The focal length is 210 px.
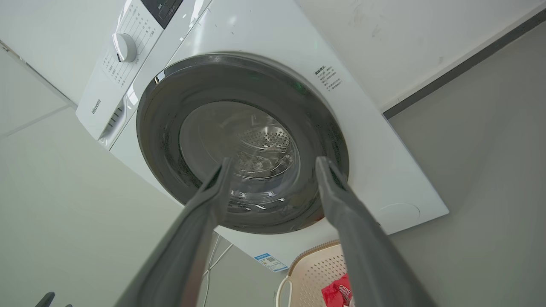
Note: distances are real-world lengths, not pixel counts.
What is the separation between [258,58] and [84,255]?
1.202 meters

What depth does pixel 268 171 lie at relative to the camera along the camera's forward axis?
577mm

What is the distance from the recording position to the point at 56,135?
1.054 meters

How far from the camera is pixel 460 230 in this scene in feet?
1.642

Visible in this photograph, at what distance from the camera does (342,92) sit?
39.5 centimetres

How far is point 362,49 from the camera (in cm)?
86.4

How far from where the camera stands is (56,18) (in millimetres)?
910

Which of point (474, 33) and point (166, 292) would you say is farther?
point (474, 33)

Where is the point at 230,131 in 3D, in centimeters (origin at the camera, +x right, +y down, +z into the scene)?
(-10.1, -5.0, 52.6)

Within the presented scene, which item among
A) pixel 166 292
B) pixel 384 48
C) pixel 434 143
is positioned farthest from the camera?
pixel 384 48

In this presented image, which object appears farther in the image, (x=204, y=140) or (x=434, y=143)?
(x=434, y=143)

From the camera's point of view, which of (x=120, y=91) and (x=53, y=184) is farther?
(x=53, y=184)

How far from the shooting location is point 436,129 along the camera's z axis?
763 millimetres

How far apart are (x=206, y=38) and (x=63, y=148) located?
118.1 centimetres

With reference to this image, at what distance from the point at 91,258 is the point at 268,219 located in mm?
964

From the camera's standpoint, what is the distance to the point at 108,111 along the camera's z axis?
51.0cm

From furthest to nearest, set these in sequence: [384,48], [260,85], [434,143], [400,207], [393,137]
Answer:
[384,48] > [434,143] > [400,207] > [393,137] > [260,85]

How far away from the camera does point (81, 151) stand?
1121 mm

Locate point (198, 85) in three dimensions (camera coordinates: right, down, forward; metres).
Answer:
(-0.132, -0.123, 0.388)

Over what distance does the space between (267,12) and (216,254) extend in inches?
53.66

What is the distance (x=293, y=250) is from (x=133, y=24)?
2.426 ft

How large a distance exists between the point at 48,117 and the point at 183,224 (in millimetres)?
1499

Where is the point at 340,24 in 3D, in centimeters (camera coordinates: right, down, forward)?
(28.0, -51.2, 82.9)
